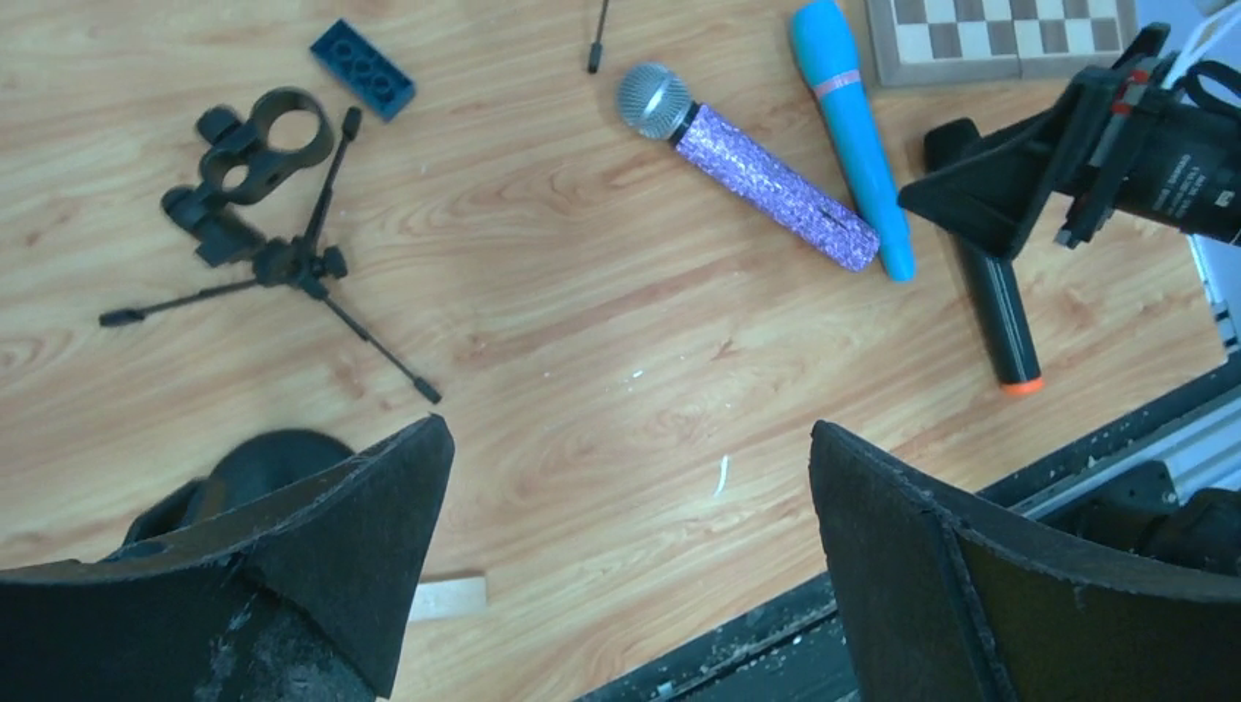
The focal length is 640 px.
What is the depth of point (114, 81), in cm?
41.6
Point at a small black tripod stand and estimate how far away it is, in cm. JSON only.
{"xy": [234, 138], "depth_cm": 25.5}
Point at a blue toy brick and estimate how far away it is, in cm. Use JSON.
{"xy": [347, 54], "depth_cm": 43.6}
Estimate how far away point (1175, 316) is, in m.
0.623
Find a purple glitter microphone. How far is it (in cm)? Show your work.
Pixel: (657, 106)
Opposite edges: (623, 77), (865, 265)
Span in pixels = √((865 - 623)² + (265 - 77)²) = 306 px
Physical span ≈ 23.6 cm
Depth = focal length · physical span / span in pixels = 640 · 23.6 / 306 = 49.4 cm
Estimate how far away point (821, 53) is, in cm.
49.9
